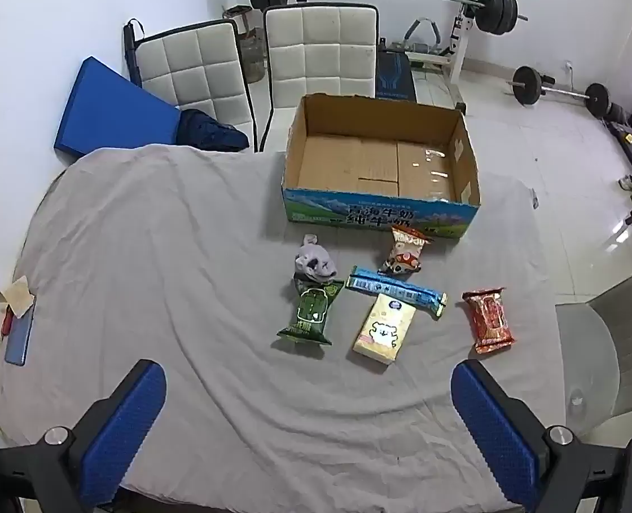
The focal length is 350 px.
Query: How far back from the lens is the spot at pixel (559, 383)? Report lengths in mm. Answer in JSON.
Result: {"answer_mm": 461}
Query: How far back from the lens is the spot at pixel (418, 387)? Report lengths in mm. Answer in JSON.
Result: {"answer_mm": 477}
Query: How far back from the lens is the spot at pixel (458, 287)? Report lengths in mm. Answer in JSON.
Result: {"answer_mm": 552}
Query: How far back from the lens is the spot at pixel (531, 65)? Report lengths in mm. Answer in JSON.
Result: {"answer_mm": 1875}
Query: How far back from the lens is the spot at pixel (554, 287)? Report lengths in mm. Answer in JSON.
Result: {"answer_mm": 1286}
Query: How far back from the lens is the spot at pixel (325, 233)? Report lengths in mm. Answer in JSON.
Result: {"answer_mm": 604}
